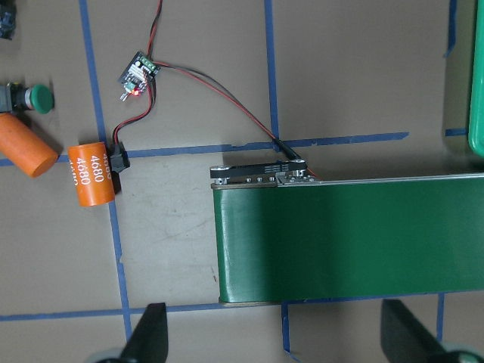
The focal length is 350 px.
how far do the fingers have to go forward to get to the green cap at (41, 96)
Report lengths in m.
=> 0.306
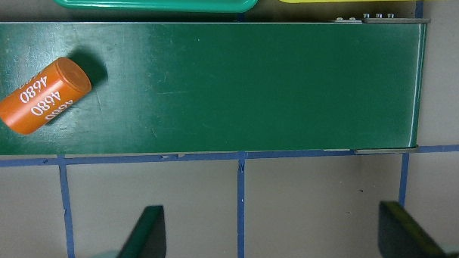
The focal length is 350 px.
how far do the fingers have to go forward to get to the orange cylinder at (53, 90)
Report lengths in m.
=> 0.204
